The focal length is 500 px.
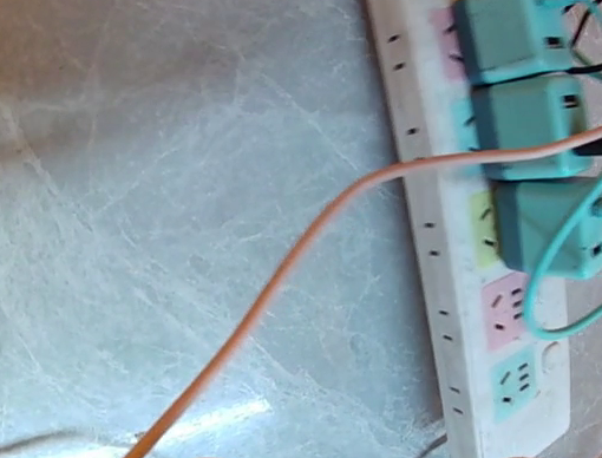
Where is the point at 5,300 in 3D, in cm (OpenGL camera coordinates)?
(-11.1, -2.6, -15.7)

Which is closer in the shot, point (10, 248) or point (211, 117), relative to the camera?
point (10, 248)

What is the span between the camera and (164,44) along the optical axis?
178 mm

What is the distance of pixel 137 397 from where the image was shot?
0.614 ft

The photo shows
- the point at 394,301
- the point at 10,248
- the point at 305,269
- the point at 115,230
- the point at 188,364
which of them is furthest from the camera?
the point at 394,301

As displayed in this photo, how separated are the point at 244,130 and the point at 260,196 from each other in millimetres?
28

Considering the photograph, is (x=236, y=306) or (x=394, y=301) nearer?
(x=236, y=306)

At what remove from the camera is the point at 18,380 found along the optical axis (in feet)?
0.527

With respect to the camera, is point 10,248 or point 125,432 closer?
point 10,248

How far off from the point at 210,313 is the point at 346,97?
0.373 feet

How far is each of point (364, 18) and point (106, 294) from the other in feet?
0.556

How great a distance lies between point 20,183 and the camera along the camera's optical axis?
15.7cm

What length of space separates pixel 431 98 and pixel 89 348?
17.3cm

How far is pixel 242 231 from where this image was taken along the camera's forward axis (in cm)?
20.5

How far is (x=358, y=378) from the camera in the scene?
0.245 m

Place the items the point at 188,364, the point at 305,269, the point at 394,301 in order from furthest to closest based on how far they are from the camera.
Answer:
the point at 394,301, the point at 305,269, the point at 188,364

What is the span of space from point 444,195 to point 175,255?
0.116 metres

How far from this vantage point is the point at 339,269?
0.232 m

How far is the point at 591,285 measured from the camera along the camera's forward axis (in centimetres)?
37.3

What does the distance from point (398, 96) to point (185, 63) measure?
0.306 feet

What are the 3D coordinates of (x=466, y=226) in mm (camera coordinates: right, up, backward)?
(75, 1, -217)

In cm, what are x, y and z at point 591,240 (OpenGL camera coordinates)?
(12.6, -0.5, -18.9)

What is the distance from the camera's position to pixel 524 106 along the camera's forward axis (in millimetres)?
184
